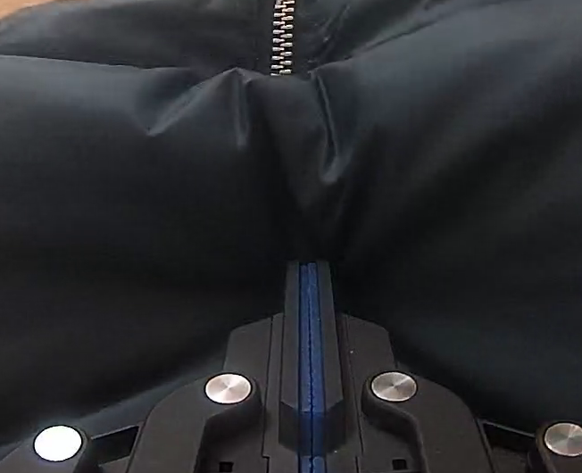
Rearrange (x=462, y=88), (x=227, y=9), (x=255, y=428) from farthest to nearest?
(x=227, y=9)
(x=462, y=88)
(x=255, y=428)

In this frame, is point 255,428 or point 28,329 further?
point 28,329

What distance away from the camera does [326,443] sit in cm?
7.6

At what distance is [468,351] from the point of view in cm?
11.2

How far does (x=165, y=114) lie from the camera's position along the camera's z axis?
0.378ft

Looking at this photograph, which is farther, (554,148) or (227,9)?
(227,9)

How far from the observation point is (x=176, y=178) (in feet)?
0.37

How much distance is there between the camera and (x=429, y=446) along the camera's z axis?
0.07m

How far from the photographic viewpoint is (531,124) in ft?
0.32

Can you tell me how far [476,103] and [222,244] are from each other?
0.06 meters

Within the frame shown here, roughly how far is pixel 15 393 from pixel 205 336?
0.164ft

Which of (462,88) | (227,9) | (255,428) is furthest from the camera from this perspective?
(227,9)

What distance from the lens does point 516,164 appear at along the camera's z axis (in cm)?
10.0

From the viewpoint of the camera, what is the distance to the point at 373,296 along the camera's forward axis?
12.2cm

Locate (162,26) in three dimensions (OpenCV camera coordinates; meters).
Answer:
(-0.035, -0.055, 0.137)

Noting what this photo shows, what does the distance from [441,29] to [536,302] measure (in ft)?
0.20

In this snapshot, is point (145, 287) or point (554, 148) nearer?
point (554, 148)

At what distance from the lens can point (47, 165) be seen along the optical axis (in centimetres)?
10.9

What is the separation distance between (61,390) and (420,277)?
0.09 metres

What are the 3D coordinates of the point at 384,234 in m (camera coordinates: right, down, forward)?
(0.019, 0.000, 0.114)

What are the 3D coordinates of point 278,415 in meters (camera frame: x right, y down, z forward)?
(-0.002, 0.028, 0.082)

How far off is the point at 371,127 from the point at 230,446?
0.07 metres
